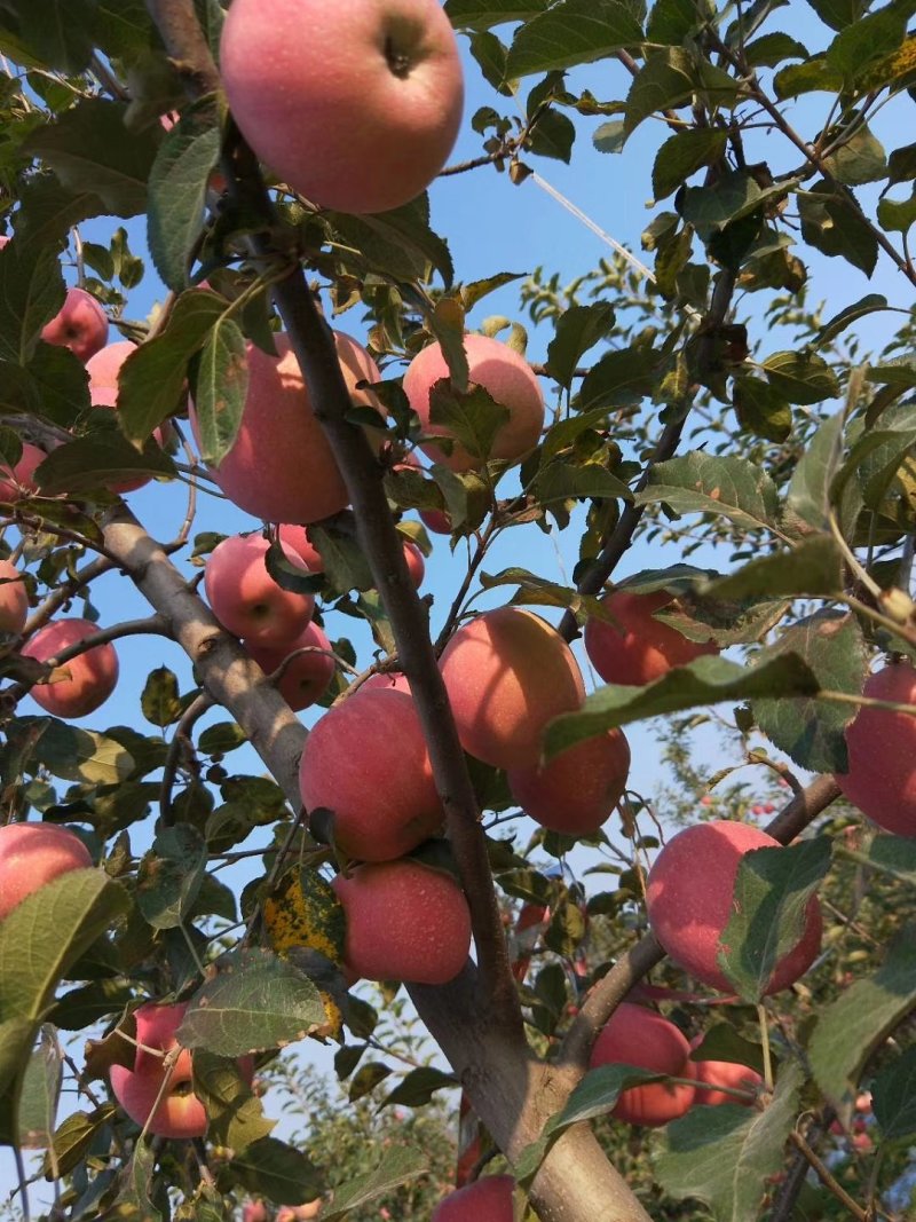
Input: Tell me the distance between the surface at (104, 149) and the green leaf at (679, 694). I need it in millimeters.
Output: 347
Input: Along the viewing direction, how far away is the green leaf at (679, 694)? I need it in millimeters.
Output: 464
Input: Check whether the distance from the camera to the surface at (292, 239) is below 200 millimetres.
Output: no
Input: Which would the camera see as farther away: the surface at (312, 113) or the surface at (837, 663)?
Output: surface at (837, 663)
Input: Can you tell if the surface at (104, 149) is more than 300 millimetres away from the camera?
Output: yes
